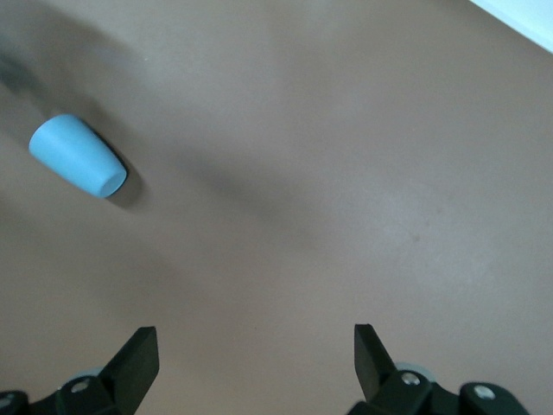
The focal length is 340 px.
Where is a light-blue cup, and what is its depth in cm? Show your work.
Pixel: (64, 144)
Edges: (63, 177), (95, 135)
Span in the image = √((95 - 63)² + (177 - 135)²) = 53 px
Actual span ≈ 7.2 cm
Depth = focal length × actual span / span in the image = 340 × 7.2 / 53 = 46.2 cm
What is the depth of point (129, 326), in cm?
50.6
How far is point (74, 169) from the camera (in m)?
0.438
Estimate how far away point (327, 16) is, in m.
0.441
